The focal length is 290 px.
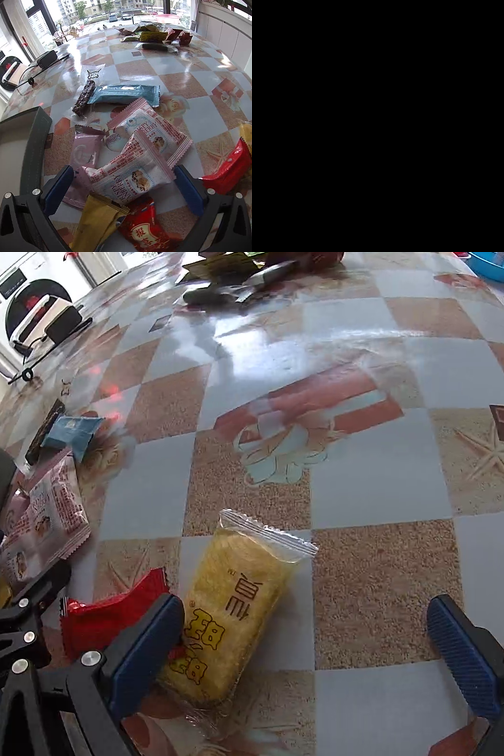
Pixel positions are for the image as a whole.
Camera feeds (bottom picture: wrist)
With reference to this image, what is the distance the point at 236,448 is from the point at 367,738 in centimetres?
15.4

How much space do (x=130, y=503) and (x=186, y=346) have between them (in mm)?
135

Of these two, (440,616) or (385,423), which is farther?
(385,423)

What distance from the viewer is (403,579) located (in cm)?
10.7

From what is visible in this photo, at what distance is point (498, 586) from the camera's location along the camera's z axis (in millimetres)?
89

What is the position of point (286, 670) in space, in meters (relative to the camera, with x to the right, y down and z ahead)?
(0.012, 0.070, 0.109)

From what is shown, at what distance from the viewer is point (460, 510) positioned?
0.353 feet

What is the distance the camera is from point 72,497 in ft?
0.569

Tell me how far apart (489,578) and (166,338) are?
0.961 ft

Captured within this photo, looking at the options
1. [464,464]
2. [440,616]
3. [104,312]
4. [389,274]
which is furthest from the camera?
[104,312]

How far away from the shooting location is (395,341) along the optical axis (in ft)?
0.501

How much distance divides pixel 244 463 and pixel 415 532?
90 millimetres

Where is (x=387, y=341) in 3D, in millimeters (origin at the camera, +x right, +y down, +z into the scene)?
(83, -108, 155)

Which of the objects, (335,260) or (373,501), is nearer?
(373,501)

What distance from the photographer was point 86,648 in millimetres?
123

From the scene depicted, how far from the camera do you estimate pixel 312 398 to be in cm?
15.4

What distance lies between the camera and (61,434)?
0.204 metres
